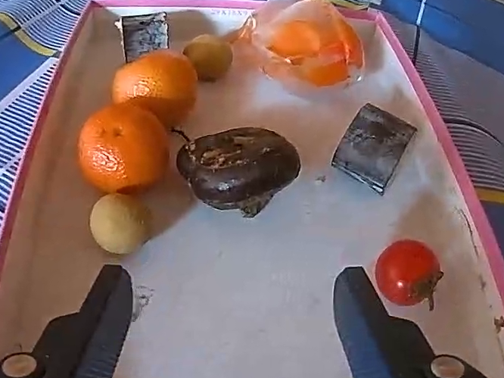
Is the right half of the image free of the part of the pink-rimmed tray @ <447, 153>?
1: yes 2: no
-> 2
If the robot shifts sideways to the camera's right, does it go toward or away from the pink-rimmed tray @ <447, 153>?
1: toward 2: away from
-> 1
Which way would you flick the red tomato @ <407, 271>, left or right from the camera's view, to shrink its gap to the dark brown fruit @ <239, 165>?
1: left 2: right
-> 1
